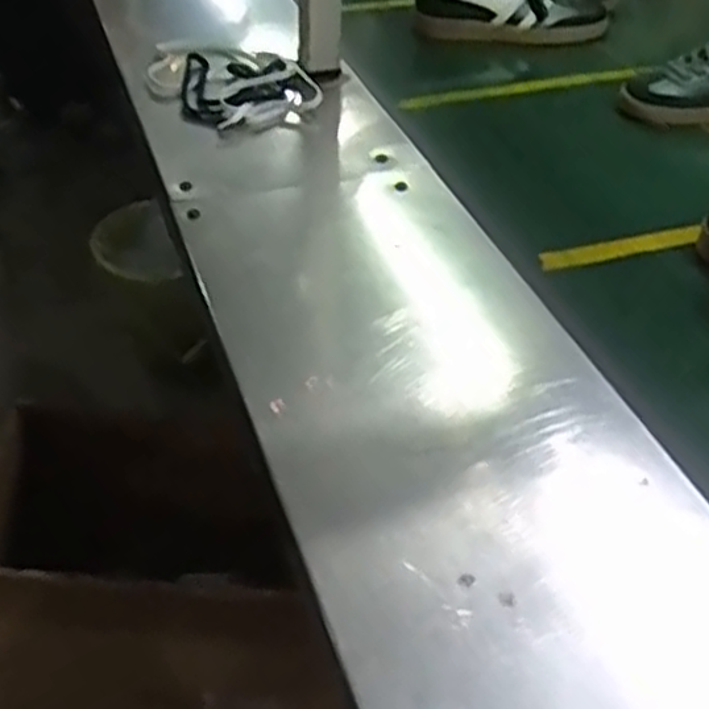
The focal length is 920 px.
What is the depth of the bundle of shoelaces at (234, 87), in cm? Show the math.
Opposite edges: (144, 79), (323, 99)
Physical size ≈ 21.2 cm
Size in the image = sqrt((323 - 144)^2 + (99 - 79)^2) = 180 px
Depth = focal length * physical size / size in the image = 920 * 21.2 / 180 = 108.4 cm
